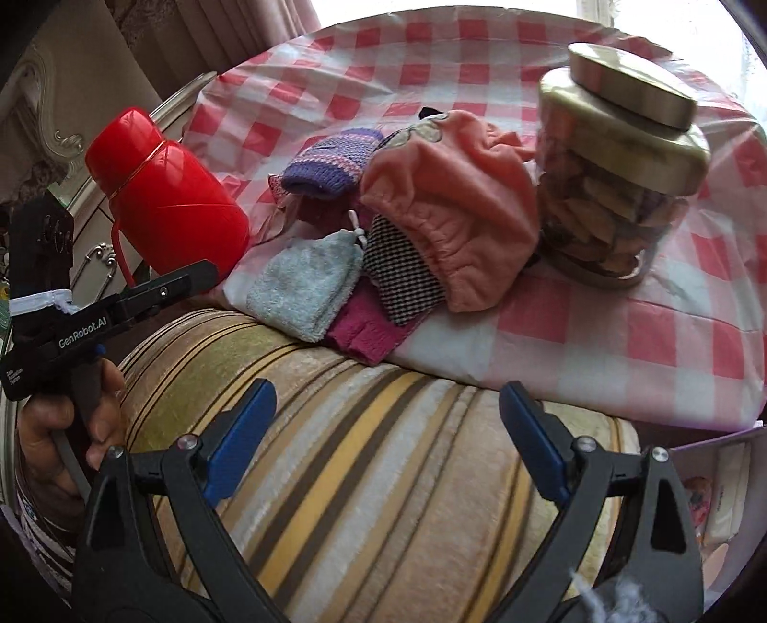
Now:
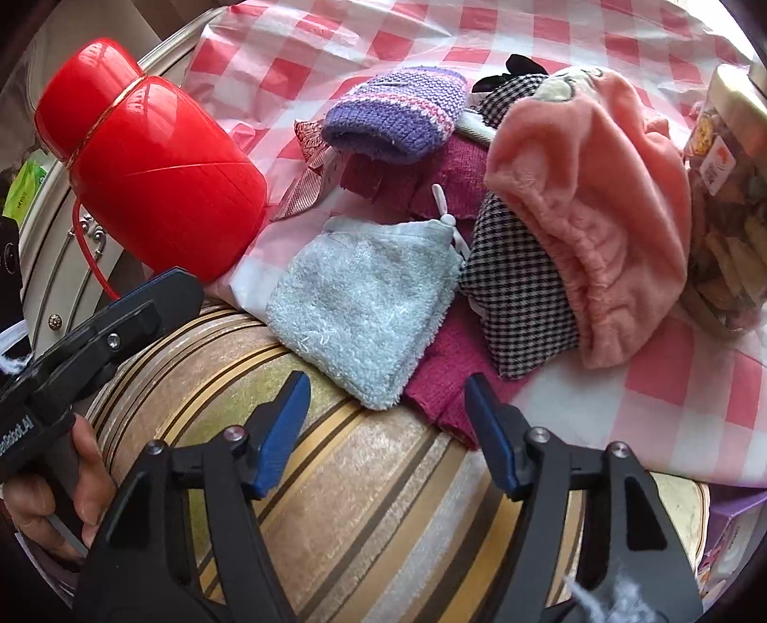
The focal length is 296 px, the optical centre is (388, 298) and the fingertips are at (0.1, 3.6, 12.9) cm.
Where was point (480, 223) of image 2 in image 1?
[370, 228]
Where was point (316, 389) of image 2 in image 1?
[273, 338]
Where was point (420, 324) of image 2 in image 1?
[333, 288]
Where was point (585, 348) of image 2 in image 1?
[448, 297]
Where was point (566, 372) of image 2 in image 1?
[443, 318]
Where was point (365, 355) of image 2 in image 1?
[301, 308]
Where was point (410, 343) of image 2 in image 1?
[327, 299]
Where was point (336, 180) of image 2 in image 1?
[295, 215]
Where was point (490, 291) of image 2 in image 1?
[375, 266]
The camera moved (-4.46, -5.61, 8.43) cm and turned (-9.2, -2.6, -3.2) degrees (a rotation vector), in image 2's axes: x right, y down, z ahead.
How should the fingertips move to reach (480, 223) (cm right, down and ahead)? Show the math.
Same point in image 1: (370, 228)
Lens distortion: small
With the camera's turn undone = (370, 228) rotated by (9.2, 2.6, 3.2) degrees = (388, 175)
Parallax in x = 388 − 480 = -92 px
Pixels from centre = 388 − 388 = 0 px
Depth = (focal length × move right − pixels from centre × move ahead) / parallax = (296 × (-4.46) − 0 × 8.43) / (-92) = (-1320.16 − 0) / (-92) = -1320.16 / (-92) = 14.3 cm
Right of the camera ≈ 4.7 cm
Down from the camera ≈ -3.8 cm
Offset = (right, down, depth) − fingertips = (4.7, -3.8, 14.3) − (0.1, 3.6, 12.9) = (4.6, -7.4, 1.4) cm
Between the fingers? no
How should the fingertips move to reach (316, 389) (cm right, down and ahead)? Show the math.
Same point in image 1: (273, 338)
Lens distortion: small
With the camera's turn undone = (273, 338) rotated by (9.2, 2.6, 3.2) degrees = (288, 284)
Parallax in y = 284 − 389 = -105 px
Pixels from centre = 284 − 298 = -14 px
Depth = (focal length × move down − pixels from centre × move ahead) / parallax = (296 × (-5.61) − (-14) × 8.43) / (-105) = (-1660.56 − (-118.02)) / (-105) = -1542.54 / (-105) = 14.7 cm
Right of the camera ≈ -3.8 cm
Down from the camera ≈ 4.8 cm
Offset = (right, down, depth) − fingertips = (-3.8, 4.8, 14.7) − (0.1, 3.6, 12.9) = (-3.9, 1.2, 1.8) cm
Between the fingers? maybe
